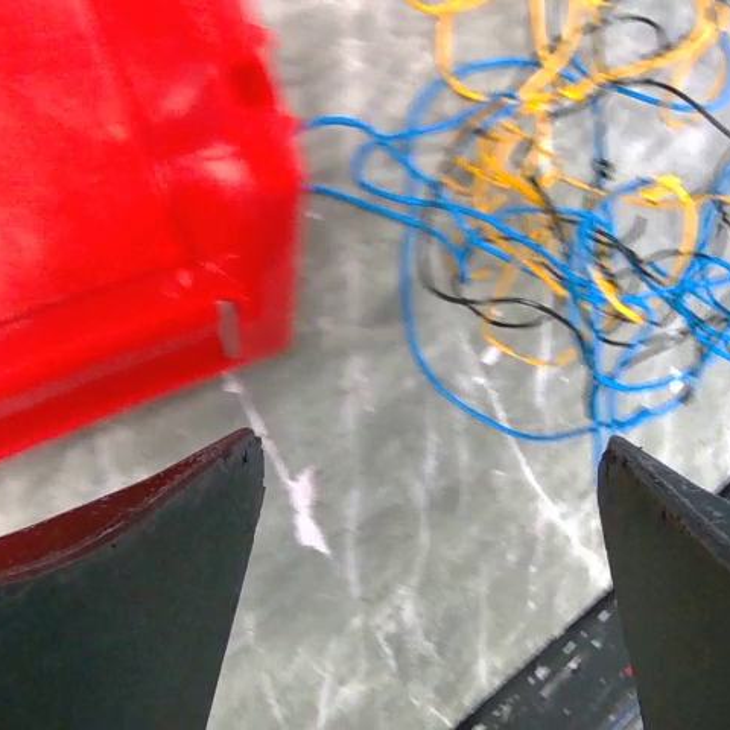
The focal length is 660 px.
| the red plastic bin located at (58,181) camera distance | 6.2 in |
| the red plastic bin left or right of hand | left |
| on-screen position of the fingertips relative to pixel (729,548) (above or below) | above |
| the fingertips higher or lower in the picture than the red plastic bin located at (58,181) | lower |
